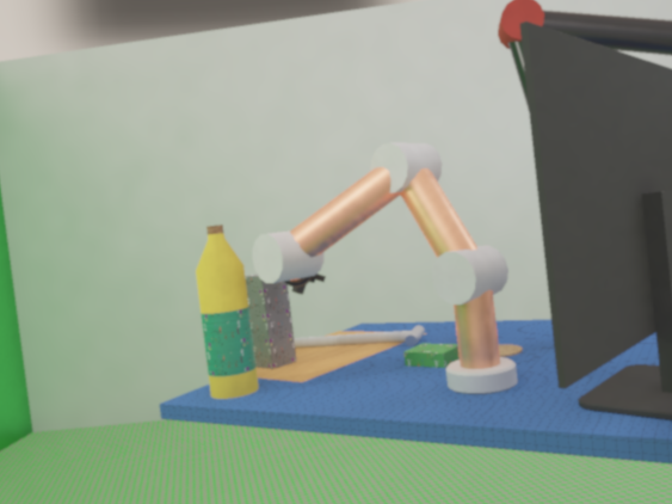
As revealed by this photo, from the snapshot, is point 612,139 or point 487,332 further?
point 487,332

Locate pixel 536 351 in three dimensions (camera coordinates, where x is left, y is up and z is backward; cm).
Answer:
(-38.6, -19.2, -119.5)

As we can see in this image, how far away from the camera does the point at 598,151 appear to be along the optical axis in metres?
0.738

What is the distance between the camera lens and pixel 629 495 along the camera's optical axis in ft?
7.824

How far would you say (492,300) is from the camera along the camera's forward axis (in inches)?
38.97

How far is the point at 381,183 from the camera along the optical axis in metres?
1.046

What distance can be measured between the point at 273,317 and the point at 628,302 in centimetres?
74.4

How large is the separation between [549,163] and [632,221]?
0.232 metres

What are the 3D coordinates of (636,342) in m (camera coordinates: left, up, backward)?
(-0.384, -0.115, -0.790)

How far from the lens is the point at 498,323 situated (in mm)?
1536

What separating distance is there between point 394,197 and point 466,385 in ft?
1.087

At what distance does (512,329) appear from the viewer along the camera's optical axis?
4.728 ft

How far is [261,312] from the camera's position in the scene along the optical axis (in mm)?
1320

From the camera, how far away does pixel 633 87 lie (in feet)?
2.739

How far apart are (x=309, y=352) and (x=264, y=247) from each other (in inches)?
18.29

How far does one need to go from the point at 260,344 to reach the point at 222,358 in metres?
0.219

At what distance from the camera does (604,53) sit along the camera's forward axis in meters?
0.769

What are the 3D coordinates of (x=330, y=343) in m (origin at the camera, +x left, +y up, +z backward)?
(0.014, -0.216, -1.479)

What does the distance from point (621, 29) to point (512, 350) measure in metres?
0.636
